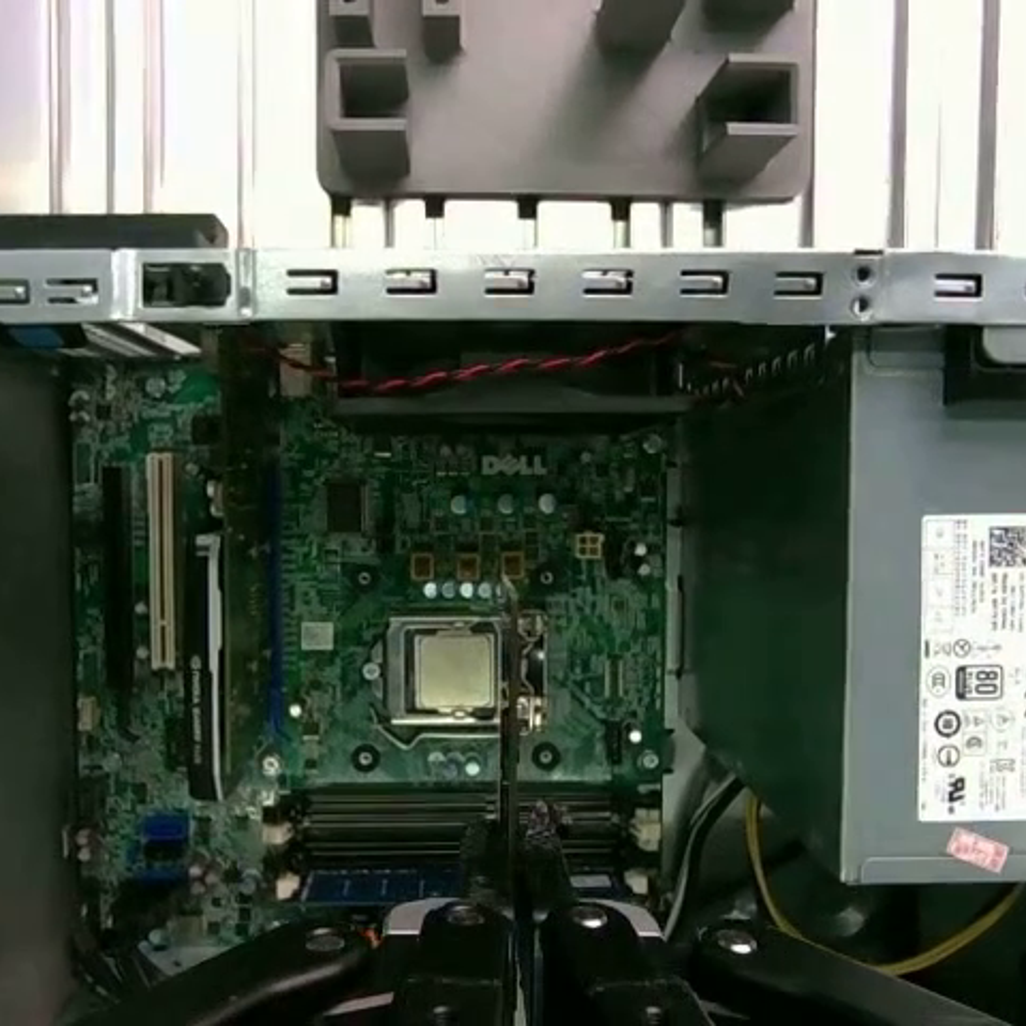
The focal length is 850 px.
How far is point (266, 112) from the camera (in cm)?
35.4
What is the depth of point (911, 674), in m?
0.21
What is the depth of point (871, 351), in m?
0.21
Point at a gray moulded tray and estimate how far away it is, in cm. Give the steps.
Location: (447, 97)
Opposite edges: (319, 100), (811, 100)
Apparent size = 811 - 319 = 492 px
Physical size ~ 18.4 cm
Distance from the camera = focal length * physical size / apparent size = 850 * 18.4 / 492 = 31.8 cm
